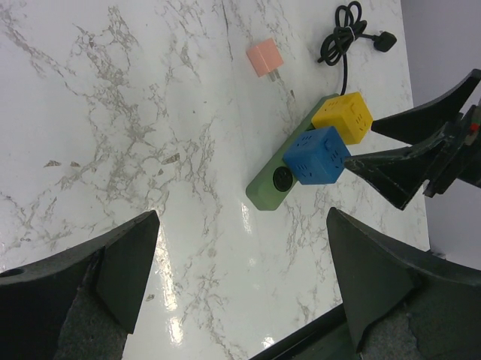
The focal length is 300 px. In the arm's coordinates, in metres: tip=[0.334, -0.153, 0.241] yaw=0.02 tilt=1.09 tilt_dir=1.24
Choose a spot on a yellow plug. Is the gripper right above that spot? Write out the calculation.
Yellow plug: at (343, 117)
Going straight down, the gripper lands at: (136, 215)
Offset right in the image ≈ 0.259 m
Offset up in the image ≈ 0.136 m
Image right, in the arm's axes = (cos(yaw), sin(yaw)) = (cos(0.02), sin(0.02)) = (1.000, 0.020)
Image up, in the arm's axes = (-sin(yaw), cos(yaw)) = (-0.020, 1.000)
Move = offset right · image right + offset up · image up = 0.259 · (1.000, 0.020) + 0.136 · (-0.020, 1.000) = (0.256, 0.141) m
Target = tip + move = (0.334, -0.153) + (0.256, 0.141) = (0.590, -0.012) m
Length of the move = √(0.256² + 0.141²) = 0.292 m
Lined up (within 0.02 m)? 0.292 ≥ 0.02, so no
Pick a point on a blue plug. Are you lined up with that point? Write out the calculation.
Blue plug: at (316, 155)
Going straight down, the gripper lands at: (136, 215)
Offset right in the image ≈ 0.202 m
Offset up in the image ≈ 0.075 m
Image right, in the arm's axes = (cos(yaw), sin(yaw)) = (cos(0.02), sin(0.02)) = (1.000, 0.020)
Image up, in the arm's axes = (-sin(yaw), cos(yaw)) = (-0.020, 1.000)
Move = offset right · image right + offset up · image up = 0.202 · (1.000, 0.020) + 0.075 · (-0.020, 1.000) = (0.201, 0.079) m
Target = tip + move = (0.334, -0.153) + (0.201, 0.079) = (0.535, -0.074) m
Length of the move = √(0.201² + 0.079²) = 0.216 m
Lined up (within 0.02 m)? 0.216 ≥ 0.02, so no
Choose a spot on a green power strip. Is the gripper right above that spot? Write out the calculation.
Green power strip: at (272, 186)
Going straight down, the gripper lands at: (136, 215)
Offset right in the image ≈ 0.180 m
Offset up in the image ≈ 0.038 m
Image right, in the arm's axes = (cos(yaw), sin(yaw)) = (cos(0.02), sin(0.02)) = (1.000, 0.020)
Image up, in the arm's axes = (-sin(yaw), cos(yaw)) = (-0.020, 1.000)
Move = offset right · image right + offset up · image up = 0.180 · (1.000, 0.020) + 0.038 · (-0.020, 1.000) = (0.179, 0.042) m
Target = tip + move = (0.334, -0.153) + (0.179, 0.042) = (0.513, -0.111) m
Length of the move = √(0.179² + 0.042²) = 0.184 m
Lined up (within 0.02 m)? 0.184 ≥ 0.02, so no
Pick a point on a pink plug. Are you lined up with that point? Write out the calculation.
Pink plug: at (264, 58)
Going straight down, the gripper lands at: (136, 215)
Offset right in the image ≈ 0.163 m
Offset up in the image ≈ 0.224 m
Image right, in the arm's axes = (cos(yaw), sin(yaw)) = (cos(0.02), sin(0.02)) = (1.000, 0.020)
Image up, in the arm's axes = (-sin(yaw), cos(yaw)) = (-0.020, 1.000)
Move = offset right · image right + offset up · image up = 0.163 · (1.000, 0.020) + 0.224 · (-0.020, 1.000) = (0.159, 0.227) m
Target = tip + move = (0.334, -0.153) + (0.159, 0.227) = (0.493, 0.074) m
Length of the move = √(0.159² + 0.227²) = 0.277 m
Lined up (within 0.02 m)? 0.277 ≥ 0.02, so no
